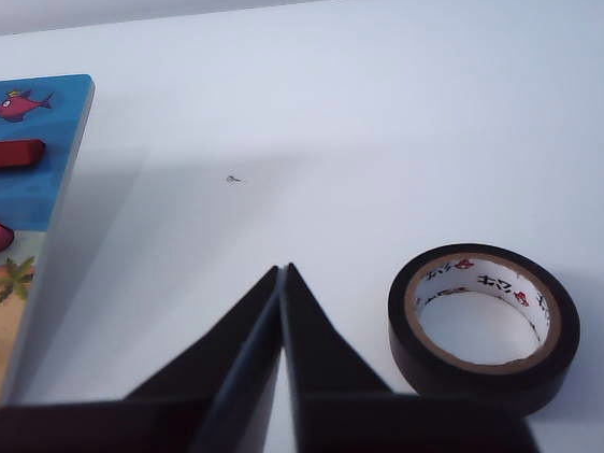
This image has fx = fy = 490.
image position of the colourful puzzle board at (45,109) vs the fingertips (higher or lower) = higher
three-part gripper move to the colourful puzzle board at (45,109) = 4.9 in to the left, 0.6 in up, 5.0 in forward
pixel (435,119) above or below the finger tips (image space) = above
